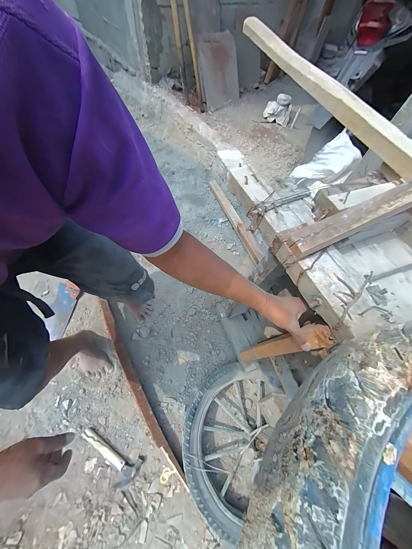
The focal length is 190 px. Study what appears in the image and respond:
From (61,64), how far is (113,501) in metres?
1.149

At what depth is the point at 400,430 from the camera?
16.6 centimetres

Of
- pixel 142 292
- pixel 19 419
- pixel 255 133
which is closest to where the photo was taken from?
pixel 142 292

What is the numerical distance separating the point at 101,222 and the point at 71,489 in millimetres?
1031

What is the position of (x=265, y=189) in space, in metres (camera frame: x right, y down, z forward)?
(0.135, -0.196, 0.446)

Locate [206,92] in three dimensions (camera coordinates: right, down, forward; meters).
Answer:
(0.009, -1.846, 1.975)

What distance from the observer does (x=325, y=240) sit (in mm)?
334

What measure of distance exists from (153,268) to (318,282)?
0.915 metres

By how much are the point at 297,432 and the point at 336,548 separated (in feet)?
0.184

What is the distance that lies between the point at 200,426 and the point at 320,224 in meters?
0.816

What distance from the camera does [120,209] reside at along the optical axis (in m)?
0.226

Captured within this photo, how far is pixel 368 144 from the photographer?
0.498 metres

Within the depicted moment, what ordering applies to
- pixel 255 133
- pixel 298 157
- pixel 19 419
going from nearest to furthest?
pixel 19 419 < pixel 298 157 < pixel 255 133

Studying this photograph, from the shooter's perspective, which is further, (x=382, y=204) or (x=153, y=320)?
(x=153, y=320)

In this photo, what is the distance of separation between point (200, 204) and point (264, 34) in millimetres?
849

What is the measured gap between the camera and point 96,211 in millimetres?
219

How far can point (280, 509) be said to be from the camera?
0.137 metres

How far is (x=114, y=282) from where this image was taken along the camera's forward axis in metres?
0.519

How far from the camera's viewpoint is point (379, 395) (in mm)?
164

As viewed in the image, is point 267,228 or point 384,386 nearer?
point 384,386

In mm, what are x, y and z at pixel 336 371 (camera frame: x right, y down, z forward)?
(126, 94, 188)

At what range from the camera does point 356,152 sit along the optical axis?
998 millimetres
